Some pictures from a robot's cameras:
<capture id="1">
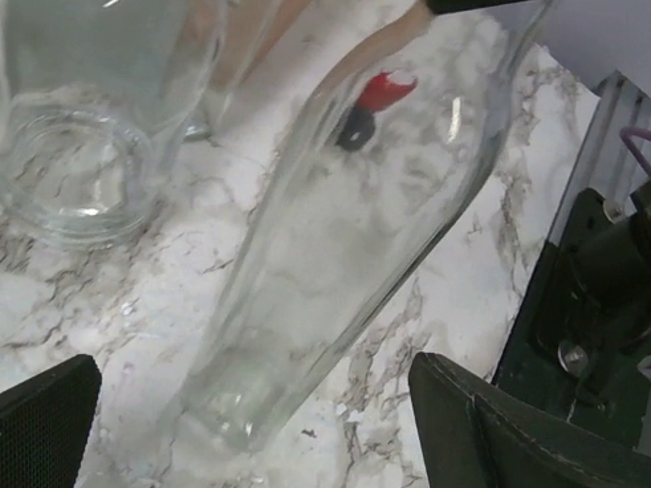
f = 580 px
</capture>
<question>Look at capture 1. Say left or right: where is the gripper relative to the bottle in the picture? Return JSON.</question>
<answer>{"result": "right"}</answer>
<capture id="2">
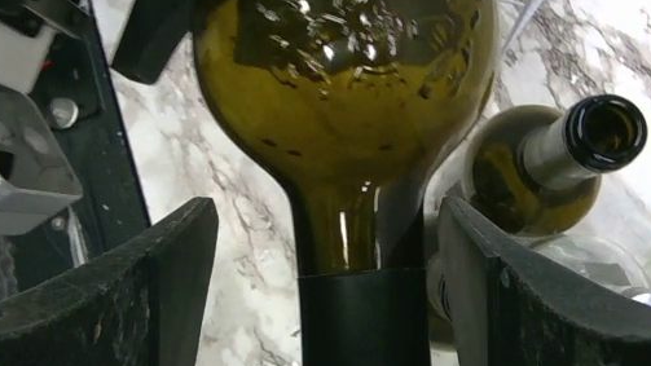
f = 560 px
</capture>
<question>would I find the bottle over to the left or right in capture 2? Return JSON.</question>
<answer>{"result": "right"}</answer>
